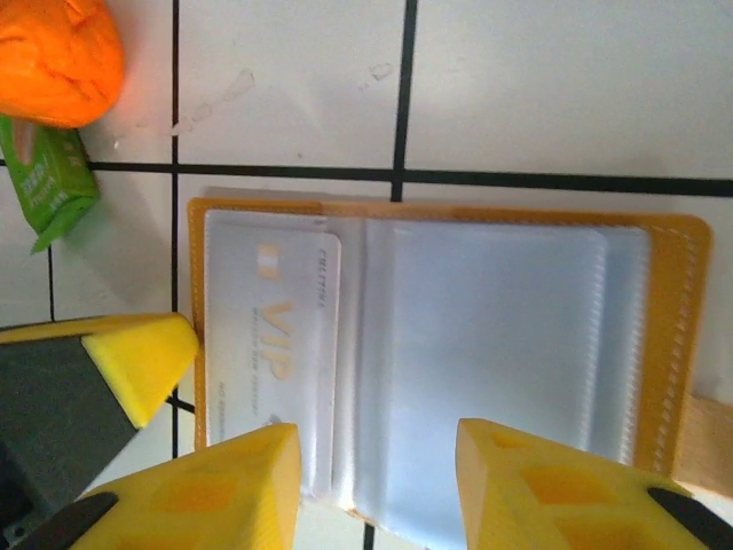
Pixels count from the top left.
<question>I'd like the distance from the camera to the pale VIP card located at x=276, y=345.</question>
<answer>15.2 centimetres</answer>
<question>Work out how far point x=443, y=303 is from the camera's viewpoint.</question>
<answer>12.2 centimetres</answer>
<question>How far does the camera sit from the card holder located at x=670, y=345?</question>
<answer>10.0 centimetres</answer>
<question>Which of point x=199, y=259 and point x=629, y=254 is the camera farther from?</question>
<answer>Point x=199, y=259</answer>
